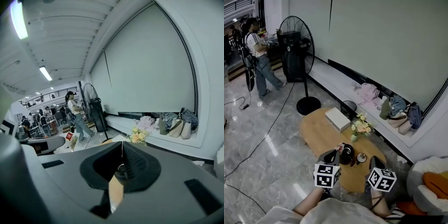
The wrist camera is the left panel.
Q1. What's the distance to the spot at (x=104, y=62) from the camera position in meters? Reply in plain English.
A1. Depth: 1.77 metres.

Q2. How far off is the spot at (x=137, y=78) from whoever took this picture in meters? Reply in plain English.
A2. The depth is 1.06 metres.

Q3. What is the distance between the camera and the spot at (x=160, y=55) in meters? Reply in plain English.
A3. About 0.59 metres.

